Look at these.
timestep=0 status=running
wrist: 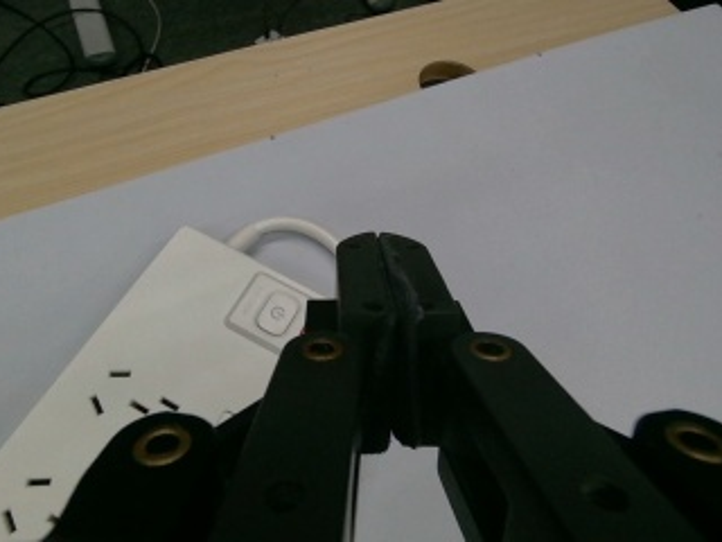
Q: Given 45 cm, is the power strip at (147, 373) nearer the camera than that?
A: yes
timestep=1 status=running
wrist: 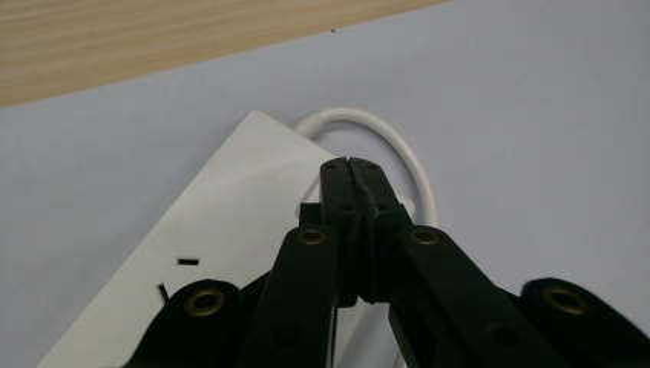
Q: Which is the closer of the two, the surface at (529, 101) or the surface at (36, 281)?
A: surface at (36, 281)
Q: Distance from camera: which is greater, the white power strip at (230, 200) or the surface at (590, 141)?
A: surface at (590, 141)
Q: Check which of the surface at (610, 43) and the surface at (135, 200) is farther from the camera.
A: surface at (610, 43)
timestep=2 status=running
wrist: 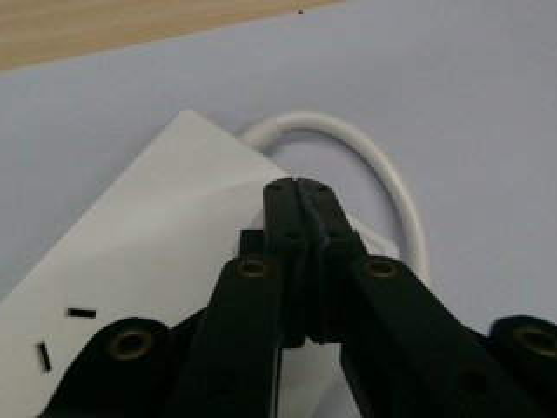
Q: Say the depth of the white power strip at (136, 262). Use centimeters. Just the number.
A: 10.8
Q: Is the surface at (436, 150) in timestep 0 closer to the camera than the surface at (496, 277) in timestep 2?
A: no
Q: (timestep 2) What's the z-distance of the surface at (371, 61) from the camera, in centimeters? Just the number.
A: 17.1
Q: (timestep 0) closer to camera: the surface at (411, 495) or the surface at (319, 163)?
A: surface at (411, 495)
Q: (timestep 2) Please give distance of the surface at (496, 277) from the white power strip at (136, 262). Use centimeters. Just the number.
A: 12.7
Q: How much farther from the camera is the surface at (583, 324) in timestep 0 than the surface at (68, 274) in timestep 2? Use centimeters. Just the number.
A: 14.6
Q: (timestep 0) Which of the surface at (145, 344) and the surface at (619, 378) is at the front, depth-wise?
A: surface at (145, 344)
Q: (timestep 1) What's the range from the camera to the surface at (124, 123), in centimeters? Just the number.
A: 16.6
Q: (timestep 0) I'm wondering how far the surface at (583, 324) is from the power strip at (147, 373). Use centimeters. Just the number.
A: 20.6
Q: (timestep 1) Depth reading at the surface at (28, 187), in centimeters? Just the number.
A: 15.0
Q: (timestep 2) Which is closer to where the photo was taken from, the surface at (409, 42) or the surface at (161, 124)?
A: surface at (161, 124)
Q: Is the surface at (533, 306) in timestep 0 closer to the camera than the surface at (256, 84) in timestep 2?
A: no
